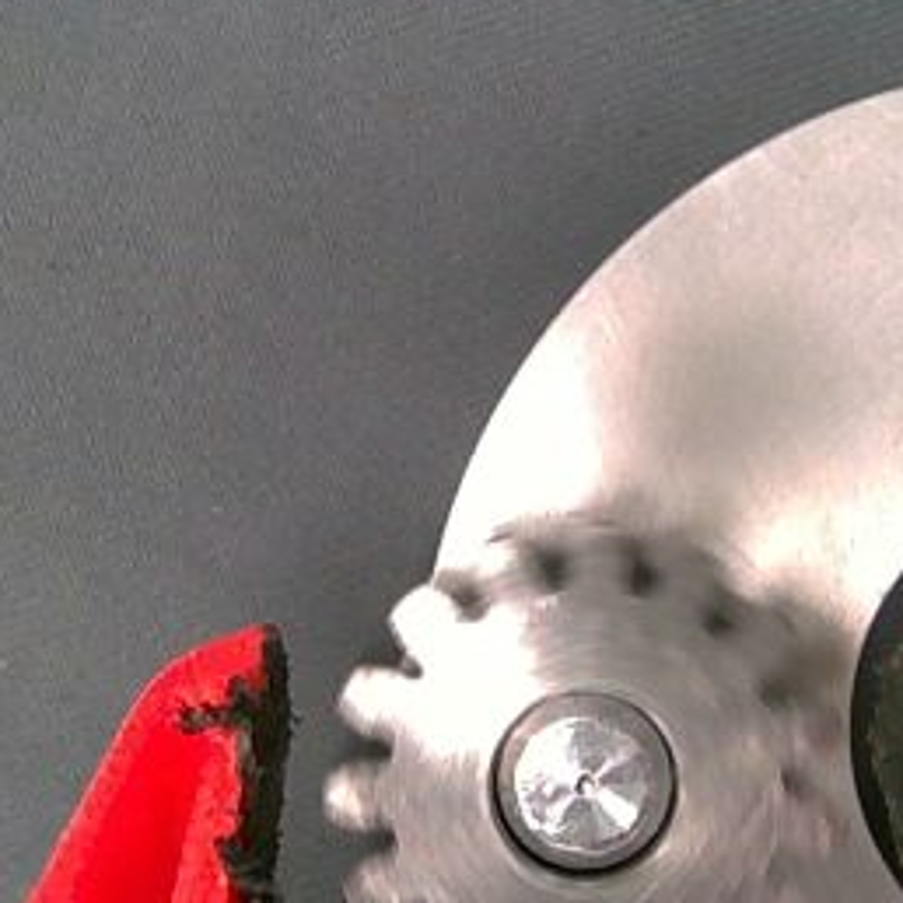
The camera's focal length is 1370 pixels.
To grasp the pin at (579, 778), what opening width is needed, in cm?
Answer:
1.5cm
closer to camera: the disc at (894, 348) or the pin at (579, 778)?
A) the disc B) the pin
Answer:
B)
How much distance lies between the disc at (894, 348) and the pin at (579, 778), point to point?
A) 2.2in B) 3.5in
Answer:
A)
